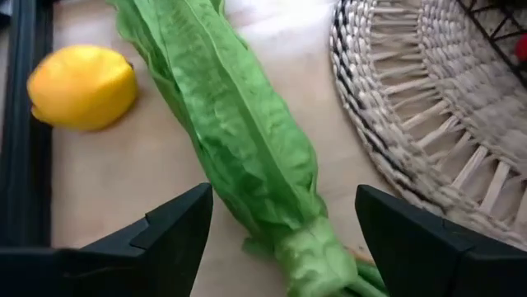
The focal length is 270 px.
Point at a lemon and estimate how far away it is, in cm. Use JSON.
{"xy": [82, 87], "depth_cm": 16.8}
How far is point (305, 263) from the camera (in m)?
0.116
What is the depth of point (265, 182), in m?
0.123
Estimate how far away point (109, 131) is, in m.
0.195
